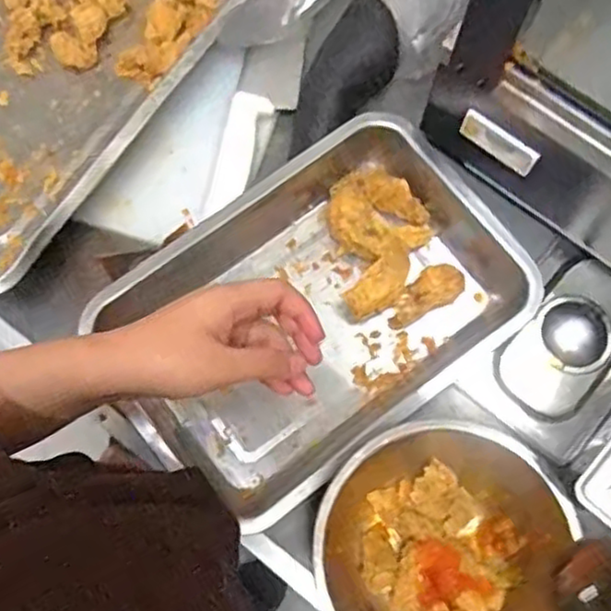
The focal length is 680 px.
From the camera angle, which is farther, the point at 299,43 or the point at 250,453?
the point at 299,43

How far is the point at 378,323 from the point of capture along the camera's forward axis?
54.8 cm

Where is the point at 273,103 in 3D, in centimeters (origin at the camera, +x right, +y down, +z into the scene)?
(-2.7, -16.4, 58.0)

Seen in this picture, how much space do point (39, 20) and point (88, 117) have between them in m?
0.09

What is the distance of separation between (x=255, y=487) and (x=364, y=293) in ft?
0.55

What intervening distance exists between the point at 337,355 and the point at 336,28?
269 millimetres

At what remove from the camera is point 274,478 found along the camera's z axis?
503 mm

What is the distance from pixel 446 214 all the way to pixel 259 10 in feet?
0.74

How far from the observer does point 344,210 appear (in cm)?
54.8

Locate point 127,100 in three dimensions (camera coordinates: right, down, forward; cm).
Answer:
(-14.6, -16.7, 57.7)

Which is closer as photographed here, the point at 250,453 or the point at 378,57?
the point at 250,453

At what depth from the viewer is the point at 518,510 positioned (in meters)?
0.49

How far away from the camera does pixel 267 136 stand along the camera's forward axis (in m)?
0.58

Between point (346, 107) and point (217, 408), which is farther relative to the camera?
point (346, 107)

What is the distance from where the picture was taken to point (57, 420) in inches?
14.98

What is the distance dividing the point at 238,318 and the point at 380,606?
23.7 cm

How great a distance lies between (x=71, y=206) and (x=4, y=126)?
0.415ft

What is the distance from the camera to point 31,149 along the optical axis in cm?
56.7

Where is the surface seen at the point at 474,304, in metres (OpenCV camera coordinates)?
(0.135, 0.001, 0.553)

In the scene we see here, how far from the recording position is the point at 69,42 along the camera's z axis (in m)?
0.59

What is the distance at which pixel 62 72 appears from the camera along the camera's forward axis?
59.0cm
